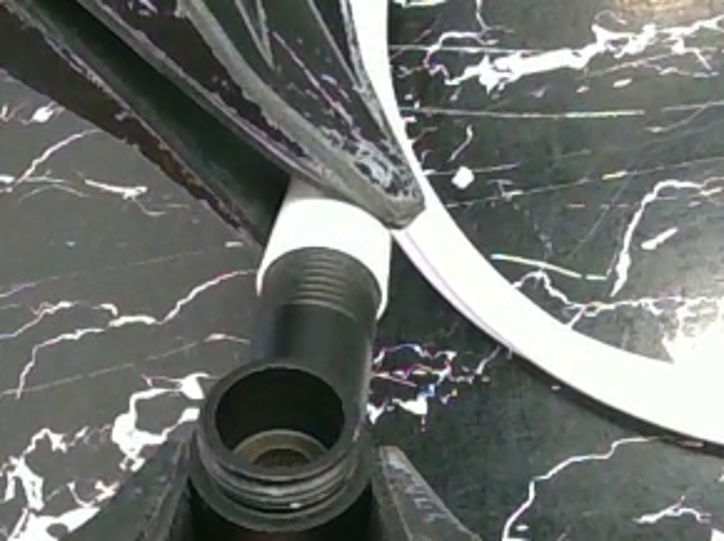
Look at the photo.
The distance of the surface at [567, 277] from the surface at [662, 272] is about one inch.
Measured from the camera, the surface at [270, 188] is seven inches away.
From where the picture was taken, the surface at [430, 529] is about four inches away.
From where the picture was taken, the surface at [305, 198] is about seven inches away.
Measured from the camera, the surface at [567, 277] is twelve inches away.
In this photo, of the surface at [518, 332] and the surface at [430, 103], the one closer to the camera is the surface at [518, 332].
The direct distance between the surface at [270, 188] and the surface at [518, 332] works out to five inches.
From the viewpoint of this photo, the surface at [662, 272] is twelve inches away.
